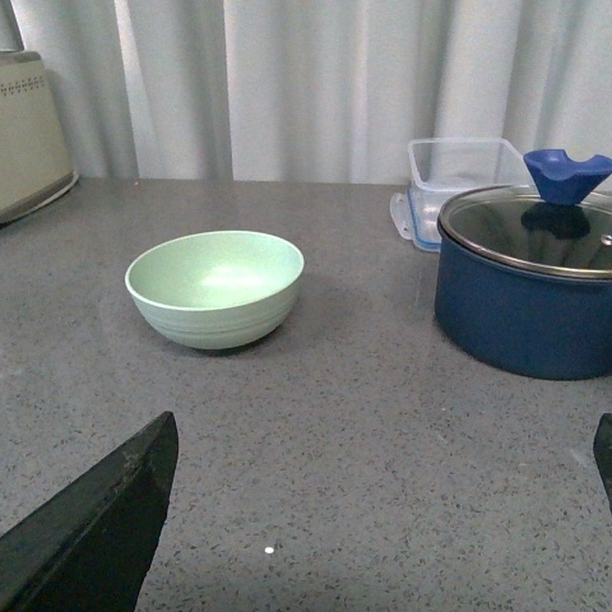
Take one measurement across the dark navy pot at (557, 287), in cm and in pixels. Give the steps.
Actual size ≈ 16.8 cm
Opposite edges: (543, 150), (607, 372)
Size in pixels = √((607 − 543)² + (372 − 150)²) = 231 px
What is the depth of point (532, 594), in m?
0.23
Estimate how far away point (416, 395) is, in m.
0.35
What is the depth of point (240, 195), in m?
0.72
